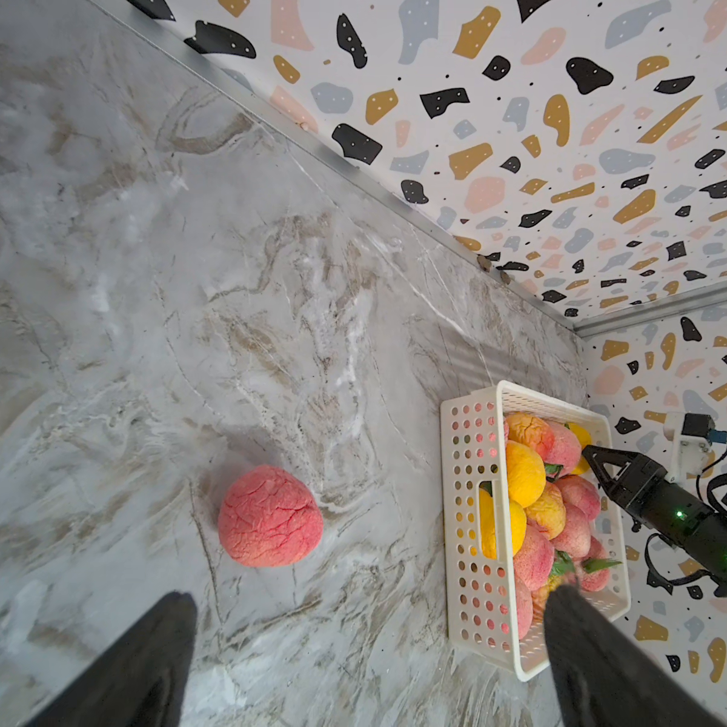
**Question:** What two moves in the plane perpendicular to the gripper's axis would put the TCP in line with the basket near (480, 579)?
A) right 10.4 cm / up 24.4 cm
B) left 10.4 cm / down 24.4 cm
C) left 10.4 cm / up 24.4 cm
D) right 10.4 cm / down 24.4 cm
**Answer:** D

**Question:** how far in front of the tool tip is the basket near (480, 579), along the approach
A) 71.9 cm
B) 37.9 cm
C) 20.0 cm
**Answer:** C

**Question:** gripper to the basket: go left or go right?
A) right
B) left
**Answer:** A

